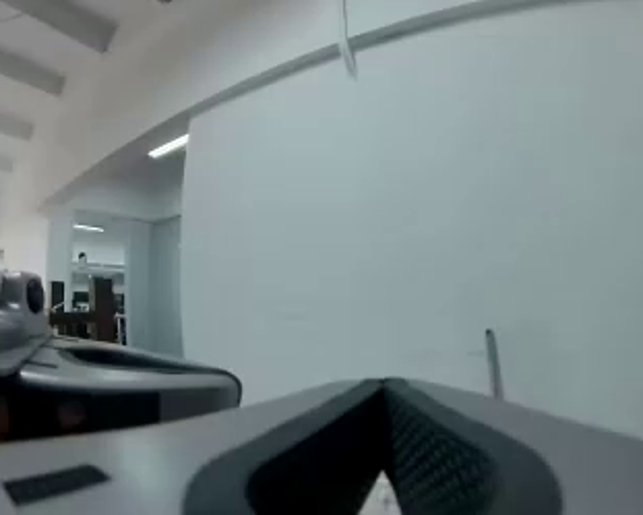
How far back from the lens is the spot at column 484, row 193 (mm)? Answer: 863 mm.
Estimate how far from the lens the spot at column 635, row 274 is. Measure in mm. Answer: 617 mm.
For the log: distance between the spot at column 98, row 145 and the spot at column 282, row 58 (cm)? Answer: 192.8 cm.
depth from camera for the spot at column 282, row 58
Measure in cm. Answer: 126.3 cm.
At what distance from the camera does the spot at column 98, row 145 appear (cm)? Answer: 227.0 cm.
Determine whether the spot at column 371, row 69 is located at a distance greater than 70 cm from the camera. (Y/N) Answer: Y.
